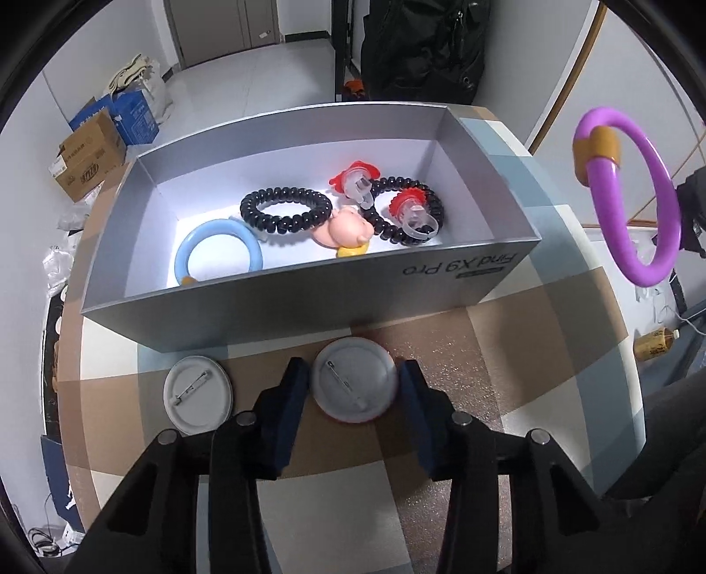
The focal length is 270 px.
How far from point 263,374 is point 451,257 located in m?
0.098

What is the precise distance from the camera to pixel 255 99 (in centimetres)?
94.4

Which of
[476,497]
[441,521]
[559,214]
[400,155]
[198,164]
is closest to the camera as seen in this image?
[476,497]

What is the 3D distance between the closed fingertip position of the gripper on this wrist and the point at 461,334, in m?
0.060

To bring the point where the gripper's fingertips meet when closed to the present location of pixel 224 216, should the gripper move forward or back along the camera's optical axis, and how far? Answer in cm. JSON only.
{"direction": "forward", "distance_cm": 2.6}

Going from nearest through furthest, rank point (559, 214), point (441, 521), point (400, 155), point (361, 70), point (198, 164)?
point (441, 521), point (198, 164), point (400, 155), point (559, 214), point (361, 70)

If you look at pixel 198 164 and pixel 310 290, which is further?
pixel 198 164

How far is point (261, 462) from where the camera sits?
0.206 ft

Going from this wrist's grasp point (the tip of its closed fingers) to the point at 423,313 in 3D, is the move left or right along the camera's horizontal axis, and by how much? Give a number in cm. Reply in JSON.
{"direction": "right", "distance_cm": 3.6}

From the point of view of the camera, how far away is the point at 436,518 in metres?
0.096

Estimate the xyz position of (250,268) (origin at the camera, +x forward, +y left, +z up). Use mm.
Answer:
(137, 54, 17)

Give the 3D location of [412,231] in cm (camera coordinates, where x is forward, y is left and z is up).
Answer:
(14.2, -3.3, 3.8)

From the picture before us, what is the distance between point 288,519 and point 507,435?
0.103 meters

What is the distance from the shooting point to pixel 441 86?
1.009ft

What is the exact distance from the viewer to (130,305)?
0.071 metres

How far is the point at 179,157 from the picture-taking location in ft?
0.376

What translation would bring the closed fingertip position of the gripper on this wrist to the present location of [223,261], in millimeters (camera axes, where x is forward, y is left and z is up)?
(14, 75, 58)

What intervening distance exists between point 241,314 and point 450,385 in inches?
3.96

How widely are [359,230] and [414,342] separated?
0.062 meters

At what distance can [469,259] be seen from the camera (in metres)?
0.087

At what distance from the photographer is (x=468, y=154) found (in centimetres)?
11.4

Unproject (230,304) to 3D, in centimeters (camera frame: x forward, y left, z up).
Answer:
(8.6, 4.1, -0.1)

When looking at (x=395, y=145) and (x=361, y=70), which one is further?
(x=361, y=70)

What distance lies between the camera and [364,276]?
85mm

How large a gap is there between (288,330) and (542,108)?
413mm

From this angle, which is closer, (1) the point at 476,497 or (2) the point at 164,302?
(1) the point at 476,497

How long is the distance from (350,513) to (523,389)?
0.109 meters
